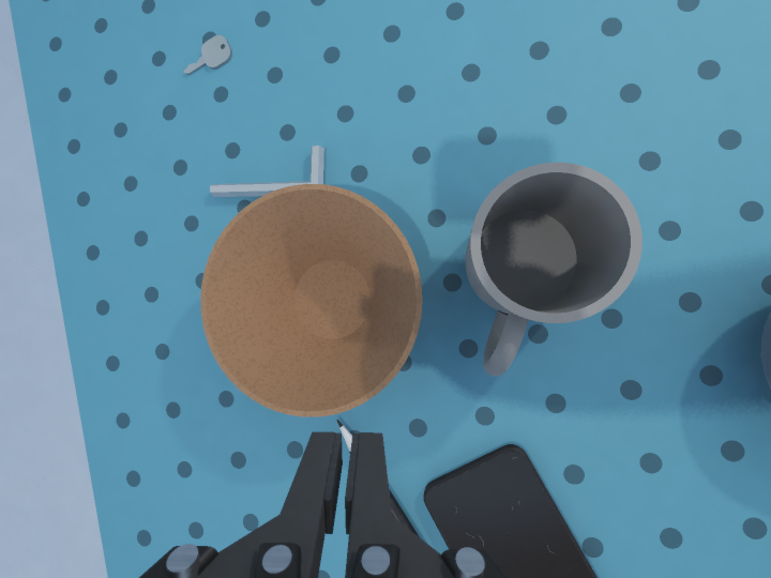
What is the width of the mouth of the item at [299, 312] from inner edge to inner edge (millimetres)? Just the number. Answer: 127
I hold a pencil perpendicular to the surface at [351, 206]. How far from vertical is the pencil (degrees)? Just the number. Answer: 55
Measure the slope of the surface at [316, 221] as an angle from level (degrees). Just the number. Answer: 53
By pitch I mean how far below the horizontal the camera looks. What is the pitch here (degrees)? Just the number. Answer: 80
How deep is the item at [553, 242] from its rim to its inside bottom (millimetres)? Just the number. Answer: 73
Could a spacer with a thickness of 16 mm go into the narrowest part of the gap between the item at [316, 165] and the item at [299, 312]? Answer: Yes
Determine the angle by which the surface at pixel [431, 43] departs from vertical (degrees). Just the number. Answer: 90
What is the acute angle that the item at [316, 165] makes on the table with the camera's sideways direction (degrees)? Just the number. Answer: 1
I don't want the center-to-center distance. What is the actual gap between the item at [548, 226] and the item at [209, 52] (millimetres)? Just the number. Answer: 226
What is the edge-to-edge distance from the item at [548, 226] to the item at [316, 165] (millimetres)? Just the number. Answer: 107
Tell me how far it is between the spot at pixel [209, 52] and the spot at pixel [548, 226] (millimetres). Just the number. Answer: 280
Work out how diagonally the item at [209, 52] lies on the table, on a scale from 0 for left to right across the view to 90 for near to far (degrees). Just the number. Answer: 25
